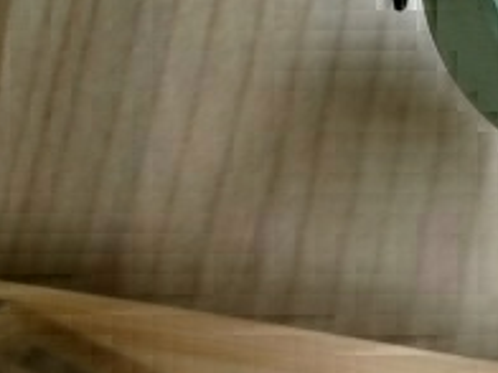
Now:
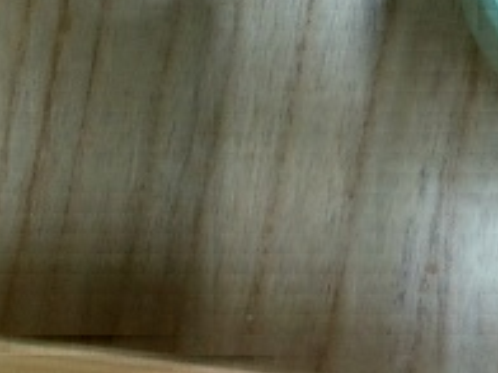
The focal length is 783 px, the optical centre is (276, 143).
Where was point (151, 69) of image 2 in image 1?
[98, 145]
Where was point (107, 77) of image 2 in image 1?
[73, 148]
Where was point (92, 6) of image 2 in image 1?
[66, 106]
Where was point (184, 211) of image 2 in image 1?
[112, 227]
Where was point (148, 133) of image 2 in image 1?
[94, 181]
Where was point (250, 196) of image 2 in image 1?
[150, 221]
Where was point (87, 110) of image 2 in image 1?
[59, 166]
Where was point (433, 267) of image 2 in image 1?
[247, 266]
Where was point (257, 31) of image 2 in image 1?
[161, 128]
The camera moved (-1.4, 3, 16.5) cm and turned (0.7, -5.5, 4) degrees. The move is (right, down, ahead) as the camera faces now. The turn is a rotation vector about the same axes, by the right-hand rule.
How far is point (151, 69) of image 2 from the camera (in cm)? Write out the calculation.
Same point in image 1: (98, 145)
Lens distortion: small
With the camera's turn undone = (98, 145) rotated by (-0.7, 5.5, -4) degrees = (176, 164)
Disparity in y = 164 - 69 = 95 px
Pixels from centre = 164 - 143 = 21 px
Depth = (focal length * move down - pixels from centre * move ahead) / disparity = (783 * 3 - 21 * 16.5) / 95 = (2349 - 346.5) / 95 = 2002.5 / 95 = 21.1 cm
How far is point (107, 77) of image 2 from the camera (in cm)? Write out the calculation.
Same point in image 1: (73, 148)
Lens distortion: small
With the camera's turn undone = (73, 148) rotated by (-0.7, 5.5, -4) degrees = (153, 169)
Disparity in y = 169 - 77 = 92 px
Pixels from centre = 169 - 143 = 26 px
Depth = (focal length * move down - pixels from centre * move ahead) / disparity = (783 * 3 - 26 * 16.5) / 92 = (2349 - 429) / 92 = 1920 / 92 = 20.9 cm
